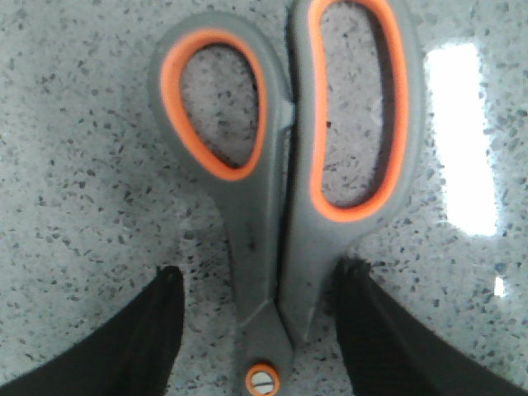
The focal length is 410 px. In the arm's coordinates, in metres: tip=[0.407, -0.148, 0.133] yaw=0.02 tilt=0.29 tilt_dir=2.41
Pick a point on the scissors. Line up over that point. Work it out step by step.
Scissors: pixel (285, 260)
Where the gripper would land: (267, 287)
Error right in the picture ≈ 0.005 m
Error up in the picture ≈ 0.009 m
Picture right, in the arm's axes = (cos(yaw), sin(yaw)) = (cos(0.02), sin(0.02)) = (1.000, 0.020)
Picture up, in the arm's axes = (-sin(yaw), cos(yaw)) = (-0.020, 1.000)
Move = error right × picture right + error up × picture up = 0.005 × (1.000, 0.020) + 0.009 × (-0.020, 1.000) = (0.005, 0.009) m
New position = tip + move = (0.407, -0.148) + (0.005, 0.009) = (0.412, -0.139) m
Distance to move = √(0.005² + 0.009²) = 0.010 m
Lined up before moving (within 0.02 m)? 0.010 < 0.02, so yes
